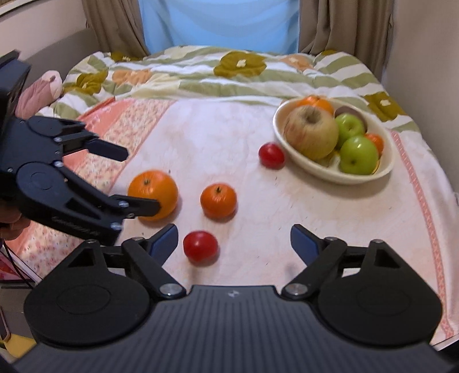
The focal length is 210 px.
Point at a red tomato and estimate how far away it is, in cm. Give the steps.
Location: (271, 155)
Endpoints: (258, 155), (284, 155)
Apparent span = 284 - 258 = 26 px
Real span ~ 3.4 cm
Distance = focal length * real span / apparent span = 210 * 3.4 / 26 = 27.5 cm
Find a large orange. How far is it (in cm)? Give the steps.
Location: (153, 184)
Endpoints: (143, 172), (165, 217)
Apparent span = sqrt((165 - 143)**2 + (217 - 172)**2) = 50 px
Real span ~ 5.5 cm
Distance = focal length * real span / apparent span = 210 * 5.5 / 50 = 23.1 cm
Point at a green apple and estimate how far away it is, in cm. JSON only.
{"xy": [359, 155], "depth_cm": 23.1}
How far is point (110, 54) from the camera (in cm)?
112.1
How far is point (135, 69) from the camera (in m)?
1.016
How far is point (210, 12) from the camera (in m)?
1.160
